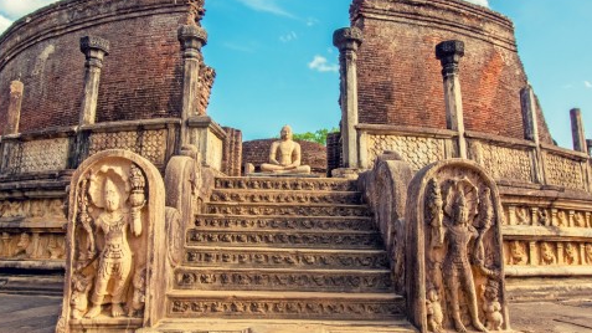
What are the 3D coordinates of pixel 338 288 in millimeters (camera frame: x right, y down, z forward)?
(373, 1085, 3920)

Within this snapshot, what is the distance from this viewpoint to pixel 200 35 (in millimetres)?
8261

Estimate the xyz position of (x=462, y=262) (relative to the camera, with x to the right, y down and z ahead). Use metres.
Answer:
(1.26, 0.73, 3.35)

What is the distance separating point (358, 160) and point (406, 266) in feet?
12.6

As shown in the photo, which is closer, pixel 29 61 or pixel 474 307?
pixel 474 307

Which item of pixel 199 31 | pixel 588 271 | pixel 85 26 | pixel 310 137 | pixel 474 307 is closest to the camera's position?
pixel 474 307

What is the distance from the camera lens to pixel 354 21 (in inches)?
574

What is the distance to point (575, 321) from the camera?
445 centimetres

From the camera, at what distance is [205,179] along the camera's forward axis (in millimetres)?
5557

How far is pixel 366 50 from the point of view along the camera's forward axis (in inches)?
557

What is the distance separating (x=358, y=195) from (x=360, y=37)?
3.92 m

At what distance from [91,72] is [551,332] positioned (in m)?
8.50

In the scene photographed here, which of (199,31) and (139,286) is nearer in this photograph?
(139,286)

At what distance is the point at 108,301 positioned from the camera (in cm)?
342

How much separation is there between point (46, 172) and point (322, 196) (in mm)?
5240

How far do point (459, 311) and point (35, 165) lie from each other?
7.75 metres

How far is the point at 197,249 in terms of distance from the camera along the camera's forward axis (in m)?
4.28

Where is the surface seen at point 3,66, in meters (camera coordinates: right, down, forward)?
(-11.85, -4.05, 17.30)

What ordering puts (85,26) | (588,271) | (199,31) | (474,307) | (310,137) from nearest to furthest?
(474,307) < (588,271) < (199,31) < (85,26) < (310,137)

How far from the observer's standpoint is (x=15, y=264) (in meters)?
6.53

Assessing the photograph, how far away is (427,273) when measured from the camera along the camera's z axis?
3.40 metres

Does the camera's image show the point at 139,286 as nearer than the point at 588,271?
Yes

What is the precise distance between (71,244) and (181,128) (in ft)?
13.5
